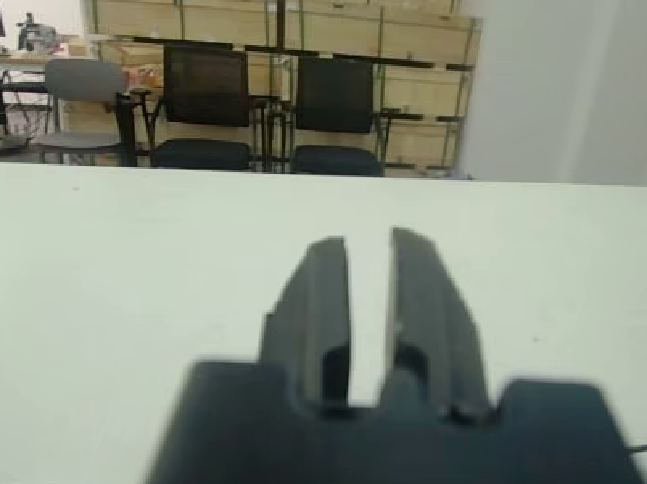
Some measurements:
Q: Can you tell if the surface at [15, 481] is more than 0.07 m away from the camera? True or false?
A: True.
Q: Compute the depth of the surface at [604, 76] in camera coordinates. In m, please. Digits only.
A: 2.55
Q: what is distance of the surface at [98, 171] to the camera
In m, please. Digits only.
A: 0.62
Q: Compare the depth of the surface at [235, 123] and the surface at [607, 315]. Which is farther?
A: surface at [235, 123]
